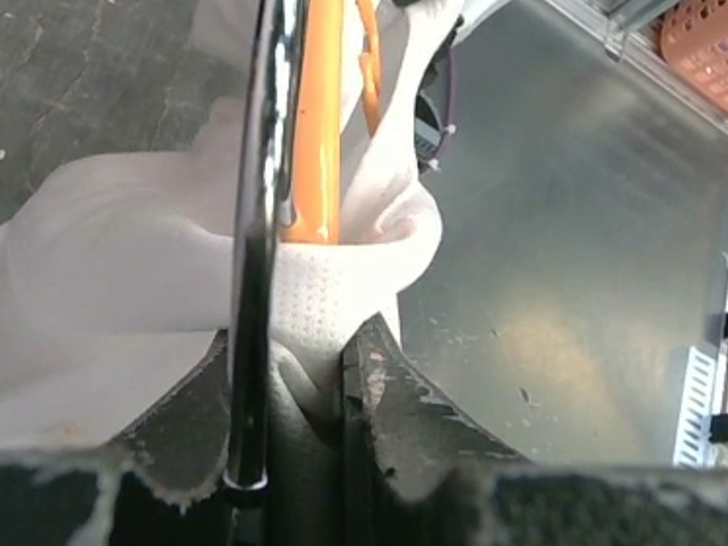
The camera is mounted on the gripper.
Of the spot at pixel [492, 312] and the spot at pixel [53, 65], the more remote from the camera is the spot at pixel [492, 312].
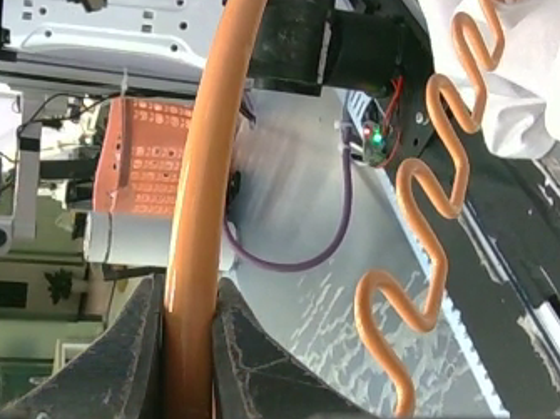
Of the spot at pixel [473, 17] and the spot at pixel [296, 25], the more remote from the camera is the spot at pixel [296, 25].
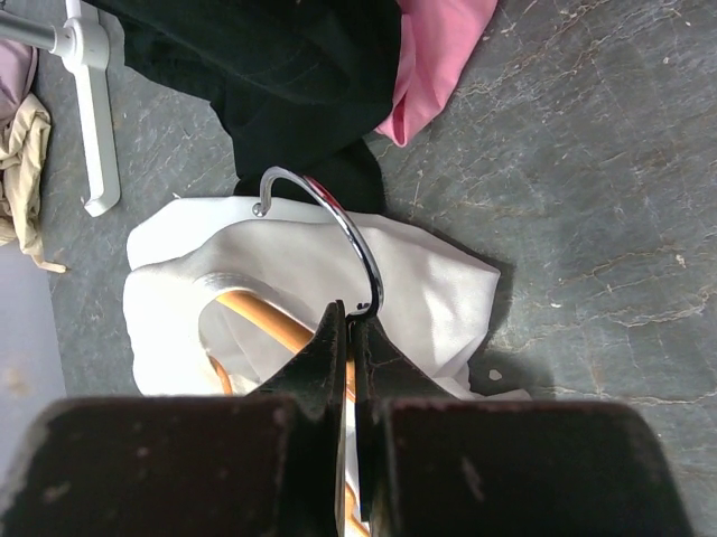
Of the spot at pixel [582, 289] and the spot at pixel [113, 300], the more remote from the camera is the spot at pixel [113, 300].
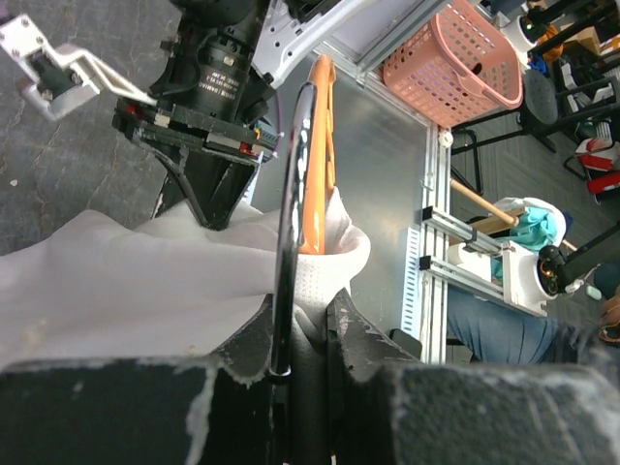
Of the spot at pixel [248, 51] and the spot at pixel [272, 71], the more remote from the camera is the spot at pixel [272, 71].
